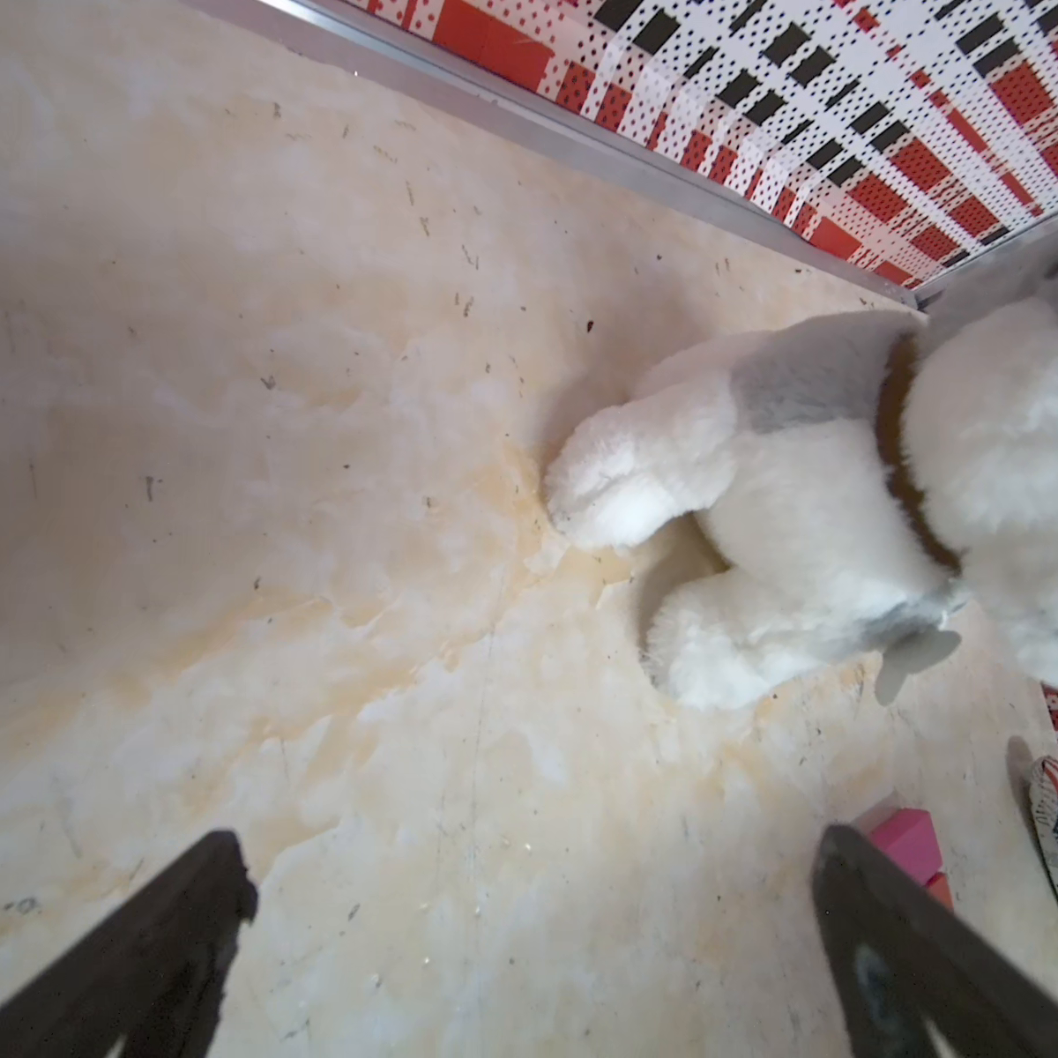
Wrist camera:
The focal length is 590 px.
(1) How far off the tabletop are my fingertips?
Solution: 10 cm
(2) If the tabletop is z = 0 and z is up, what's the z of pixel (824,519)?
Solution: 9 cm
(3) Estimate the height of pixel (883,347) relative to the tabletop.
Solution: 11 cm
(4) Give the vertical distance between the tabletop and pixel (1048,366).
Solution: 16 cm
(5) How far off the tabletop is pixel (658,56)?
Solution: 2 cm
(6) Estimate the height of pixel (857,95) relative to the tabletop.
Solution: 7 cm
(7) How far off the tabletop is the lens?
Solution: 19 cm
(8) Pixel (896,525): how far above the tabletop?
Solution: 11 cm
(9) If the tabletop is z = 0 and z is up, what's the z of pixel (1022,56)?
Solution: 14 cm
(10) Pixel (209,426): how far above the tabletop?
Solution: 0 cm
